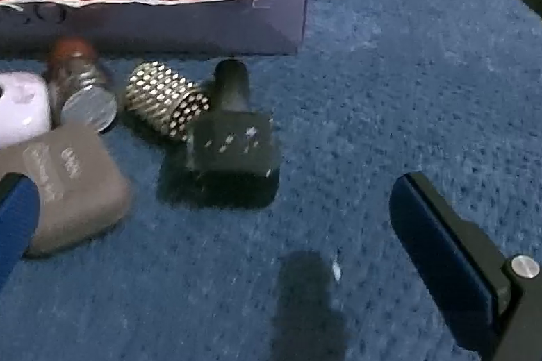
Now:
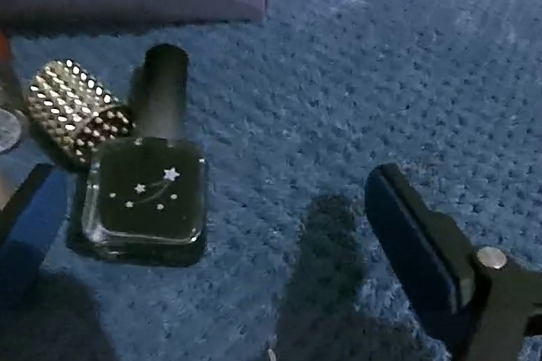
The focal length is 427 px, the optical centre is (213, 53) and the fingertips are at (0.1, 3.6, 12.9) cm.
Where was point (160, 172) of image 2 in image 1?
[244, 129]
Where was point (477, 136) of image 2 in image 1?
[468, 126]
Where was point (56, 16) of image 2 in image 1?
[130, 46]
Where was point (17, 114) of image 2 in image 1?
[114, 100]
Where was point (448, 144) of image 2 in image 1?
[447, 130]
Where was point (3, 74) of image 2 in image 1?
[102, 70]
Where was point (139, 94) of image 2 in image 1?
[213, 91]
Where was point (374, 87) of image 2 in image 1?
[387, 96]
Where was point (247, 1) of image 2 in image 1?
[289, 36]
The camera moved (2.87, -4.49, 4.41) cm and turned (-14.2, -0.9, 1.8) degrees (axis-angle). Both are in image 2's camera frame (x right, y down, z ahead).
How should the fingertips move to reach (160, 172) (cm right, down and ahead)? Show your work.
Same point in image 1: (244, 129)
Lens distortion: small
With the camera's turn undone = (244, 129) rotated by (14.2, 0.9, -1.8) degrees = (251, 21)
Shift in y = 21 - 172 = -151 px
Pixels from centre = 21 - 53 = -32 px
Depth = (focal length × move down - pixels from centre × move ahead) / shift = (427 × (-4.49) - (-32) × 4.41) / (-151) = (-1917.23 - (-141.12)) / (-151) = -1776.11 / (-151) = 11.8 cm
Right of the camera = (x - centre x) × depth / focal length = (160 - 213) × 11.8 / 427 = -1.5 cm
Down from the camera = (y - centre y) × depth / focal length = (172 - 53) × 11.8 / 427 = 3.3 cm
From the fingertips = (right, down, depth) - fingertips = (-1.5, 3.3, 11.8) - (0.1, 3.6, 12.9) = (-1.6, -0.3, -1.1) cm
Between the fingers? yes
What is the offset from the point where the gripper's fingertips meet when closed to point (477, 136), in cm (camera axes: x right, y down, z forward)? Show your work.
Same point in image 1: (468, 126)
Lens distortion: large, but it has little effect on this depth
With the camera's turn undone = (468, 126) rotated by (14.2, 0.9, -1.8) degrees = (475, 11)
Shift in y = 11 - 136 = -125 px
Pixels from centre = 11 - 53 = -42 px
Depth = (focal length × move down - pixels from centre × move ahead) / shift = (427 × (-4.49) - (-42) × 4.41) / (-125) = (-1917.23 - (-185.22)) / (-125) = -1732.01 / (-125) = 13.9 cm
Right of the camera ≈ 10.1 cm
Down from the camera ≈ 3.2 cm
From the fingertips = (right, down, depth) - fingertips = (10.1, 3.2, 13.9) - (0.1, 3.6, 12.9) = (10.0, -0.4, 1.0) cm
Between the fingers? no
